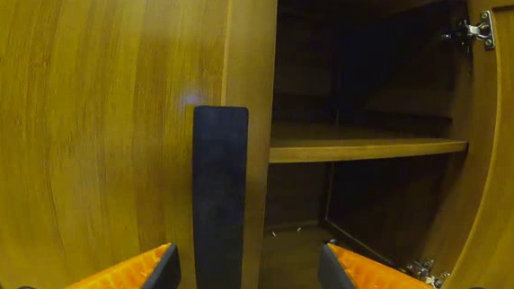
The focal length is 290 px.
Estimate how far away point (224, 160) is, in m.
0.14
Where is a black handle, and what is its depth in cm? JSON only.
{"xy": [218, 119], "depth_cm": 13.7}
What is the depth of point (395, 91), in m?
0.39
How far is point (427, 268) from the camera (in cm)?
28.3
